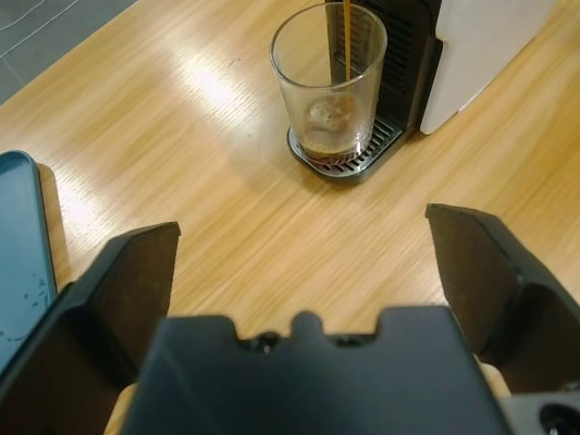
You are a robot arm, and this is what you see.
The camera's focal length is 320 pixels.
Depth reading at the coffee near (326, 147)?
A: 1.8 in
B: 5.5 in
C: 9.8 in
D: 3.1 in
C
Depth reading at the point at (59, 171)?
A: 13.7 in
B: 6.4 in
A
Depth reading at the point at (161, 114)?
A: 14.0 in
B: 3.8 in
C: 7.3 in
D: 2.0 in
A
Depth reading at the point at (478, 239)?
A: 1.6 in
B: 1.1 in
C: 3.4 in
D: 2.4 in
C
